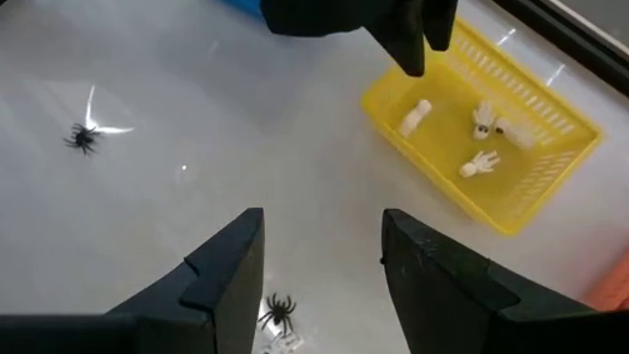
Operator: Compared with the spot at (x=414, y=260), is the spot at (x=395, y=327) closer to the camera?
Robot: no
Operator: Need depth of the spot at (x=5, y=151) from the camera. Use millimeters. Digits only.
Robot: 378
Operator: Estimate the real-world distance between the spot at (x=395, y=327) and the spot at (x=35, y=155). Use millimeters. Digits only.
Robot: 368
Operator: Give me the depth of the spot at (x=507, y=258). Use millimeters. Digits only.
Robot: 351
Operator: What's the camera depth reading for the spot at (x=39, y=60), in millimeters? Digits only.
Robot: 397
Operator: What's the depth to the spot at (x=21, y=158), in millimeters? Digits only.
Robot: 376
Operator: What's the range from the camera to the spot at (x=35, y=155), in millimeters? Digits only.
Robot: 376
